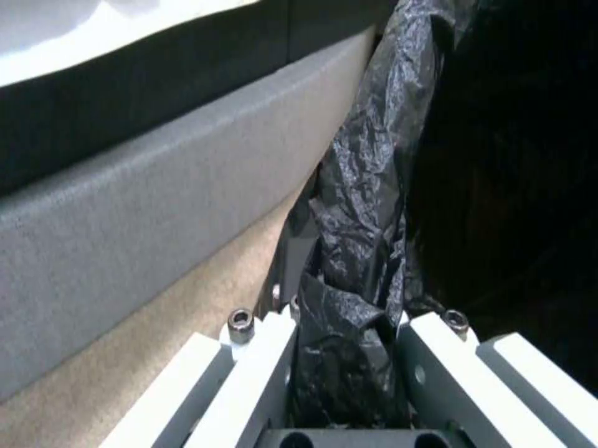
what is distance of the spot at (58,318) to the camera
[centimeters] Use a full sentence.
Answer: Relative to the camera, the spot at (58,318) sits at a depth of 32.6 cm.
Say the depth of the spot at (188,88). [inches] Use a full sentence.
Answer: Along the camera's viewing axis, the spot at (188,88) is 14.4 in out.
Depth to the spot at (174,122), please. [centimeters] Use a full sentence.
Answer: The spot at (174,122) sits 36.4 cm from the camera.
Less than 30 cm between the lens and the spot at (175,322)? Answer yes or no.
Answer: No.
